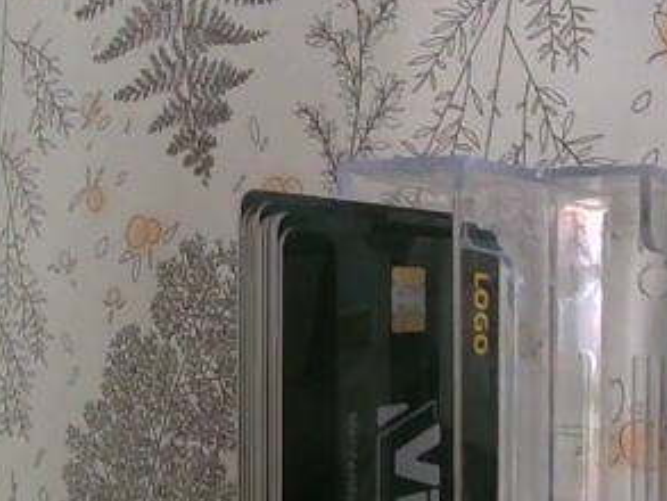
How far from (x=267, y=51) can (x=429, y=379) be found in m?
0.167

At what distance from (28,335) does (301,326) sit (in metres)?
0.243

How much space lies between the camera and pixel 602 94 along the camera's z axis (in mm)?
226

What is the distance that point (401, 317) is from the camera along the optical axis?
0.147 m

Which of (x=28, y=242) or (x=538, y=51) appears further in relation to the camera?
(x=28, y=242)

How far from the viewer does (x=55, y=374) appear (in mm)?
340

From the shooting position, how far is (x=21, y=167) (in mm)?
355

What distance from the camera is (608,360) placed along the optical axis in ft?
0.721

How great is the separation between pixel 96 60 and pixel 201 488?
0.514 ft

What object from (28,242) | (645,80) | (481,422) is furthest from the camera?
(28,242)

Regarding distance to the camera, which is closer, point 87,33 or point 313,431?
point 313,431

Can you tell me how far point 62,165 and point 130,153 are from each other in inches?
1.37

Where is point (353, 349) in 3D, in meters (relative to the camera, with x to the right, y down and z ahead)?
(0.003, 0.016, 0.140)

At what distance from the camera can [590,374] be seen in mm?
222

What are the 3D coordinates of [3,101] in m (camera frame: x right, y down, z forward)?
(-0.126, -0.057, 0.362)

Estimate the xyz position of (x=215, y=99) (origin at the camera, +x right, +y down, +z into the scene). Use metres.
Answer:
(-0.038, -0.049, 0.301)

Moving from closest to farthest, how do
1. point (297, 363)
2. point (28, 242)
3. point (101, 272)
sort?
point (297, 363), point (101, 272), point (28, 242)

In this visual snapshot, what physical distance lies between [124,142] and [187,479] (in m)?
0.119

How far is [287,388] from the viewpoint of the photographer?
131mm

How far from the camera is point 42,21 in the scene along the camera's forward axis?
351mm

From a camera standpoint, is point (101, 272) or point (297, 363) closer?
point (297, 363)

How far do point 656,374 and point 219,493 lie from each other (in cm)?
15.0

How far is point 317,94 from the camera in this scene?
0.911 ft
